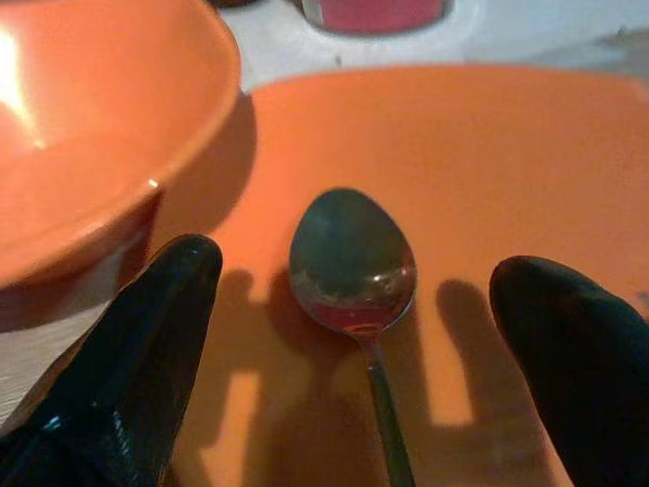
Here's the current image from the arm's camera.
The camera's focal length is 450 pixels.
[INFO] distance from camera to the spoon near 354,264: 147mm
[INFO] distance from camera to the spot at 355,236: 154mm
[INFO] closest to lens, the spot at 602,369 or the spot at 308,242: The spot at 602,369
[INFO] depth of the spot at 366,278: 143mm
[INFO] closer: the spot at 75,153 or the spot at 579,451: The spot at 579,451
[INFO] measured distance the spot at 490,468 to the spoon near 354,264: 68mm
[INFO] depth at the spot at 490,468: 110mm
